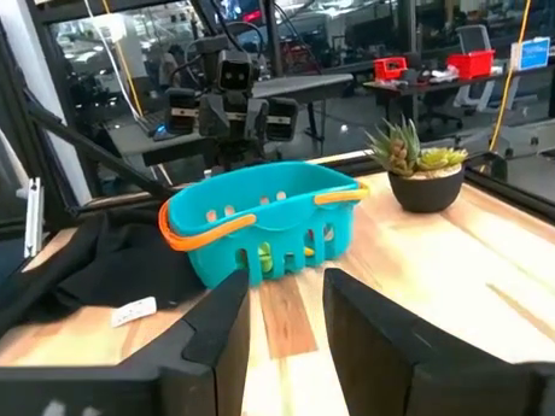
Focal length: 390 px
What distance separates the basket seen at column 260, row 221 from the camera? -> approx. 398 mm
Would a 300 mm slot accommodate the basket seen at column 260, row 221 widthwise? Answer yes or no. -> yes
